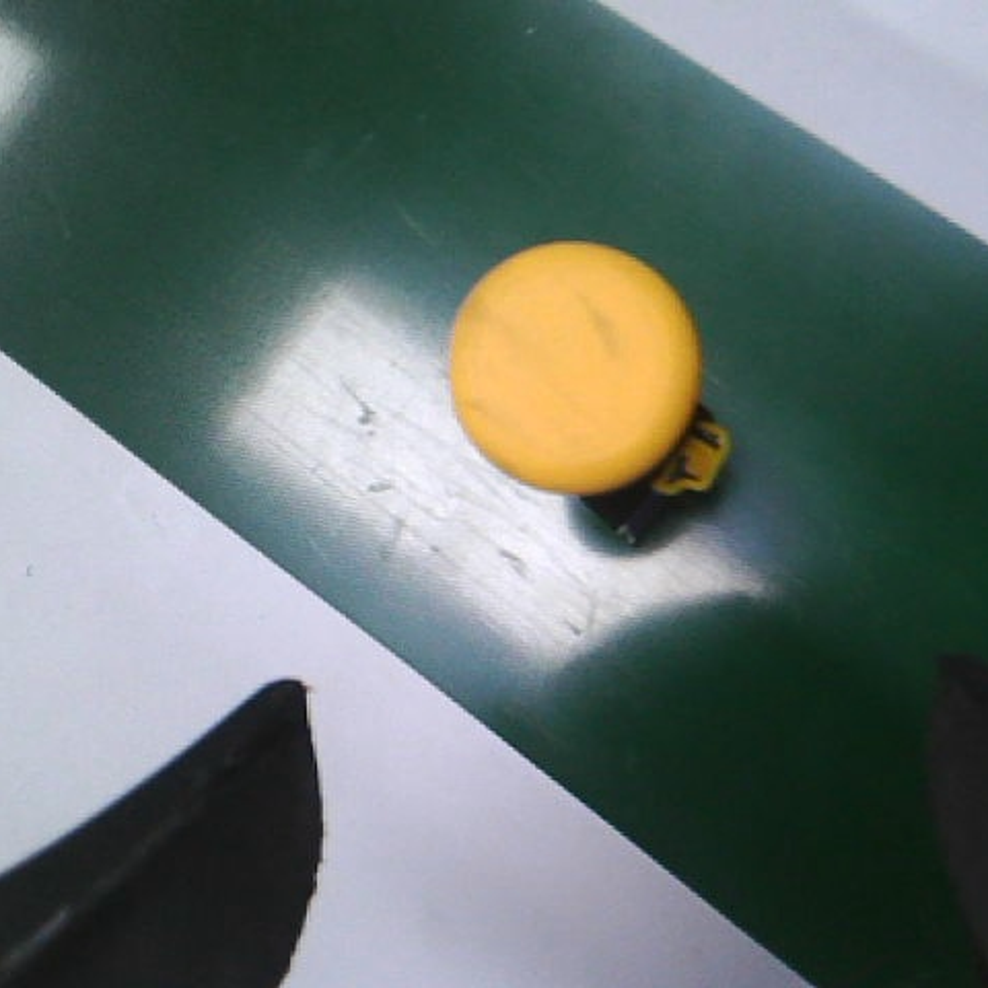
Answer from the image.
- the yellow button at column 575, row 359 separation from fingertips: 4.7 centimetres
